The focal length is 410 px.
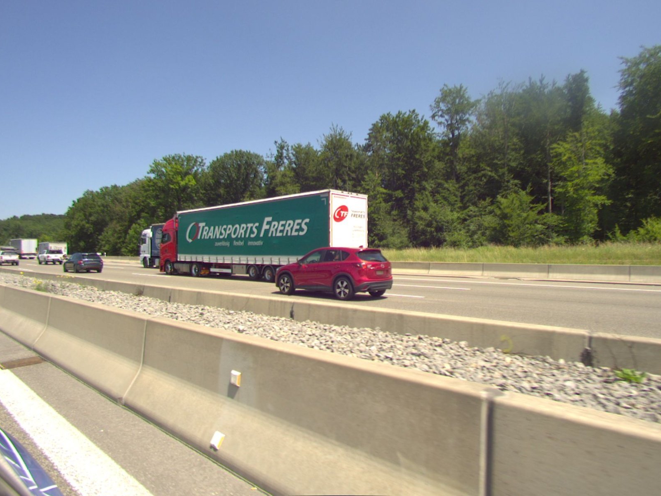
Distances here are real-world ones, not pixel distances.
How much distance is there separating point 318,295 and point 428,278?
511 centimetres

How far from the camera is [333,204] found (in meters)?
17.2

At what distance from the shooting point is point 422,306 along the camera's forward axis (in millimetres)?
10975

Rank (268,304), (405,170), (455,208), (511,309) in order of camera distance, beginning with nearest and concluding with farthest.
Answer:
(511,309) < (268,304) < (455,208) < (405,170)

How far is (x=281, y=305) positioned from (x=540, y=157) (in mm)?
55892

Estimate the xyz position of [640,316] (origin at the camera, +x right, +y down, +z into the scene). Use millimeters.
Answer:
(6895, 1489, 8989)

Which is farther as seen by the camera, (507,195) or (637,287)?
(507,195)

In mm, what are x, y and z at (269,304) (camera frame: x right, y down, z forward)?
(-1770, 1582, 12051)

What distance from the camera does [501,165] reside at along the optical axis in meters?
57.5

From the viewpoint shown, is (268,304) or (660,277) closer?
(268,304)

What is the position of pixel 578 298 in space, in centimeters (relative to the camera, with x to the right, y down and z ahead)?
(807, 158, 1317)

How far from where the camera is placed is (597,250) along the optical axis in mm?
28749

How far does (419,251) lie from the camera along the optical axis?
36.1 feet

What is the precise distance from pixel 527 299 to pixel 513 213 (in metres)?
37.2

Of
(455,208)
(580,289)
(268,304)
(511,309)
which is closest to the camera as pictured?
(511,309)

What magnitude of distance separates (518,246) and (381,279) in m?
38.2

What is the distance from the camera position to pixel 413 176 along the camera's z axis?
75188 millimetres

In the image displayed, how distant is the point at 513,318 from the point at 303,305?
5.49m

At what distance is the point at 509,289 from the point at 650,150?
1988 inches

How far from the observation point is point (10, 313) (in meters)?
8.16

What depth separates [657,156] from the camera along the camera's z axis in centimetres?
5848

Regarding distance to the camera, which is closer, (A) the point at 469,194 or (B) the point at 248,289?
(B) the point at 248,289

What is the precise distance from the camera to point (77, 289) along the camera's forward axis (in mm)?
10424
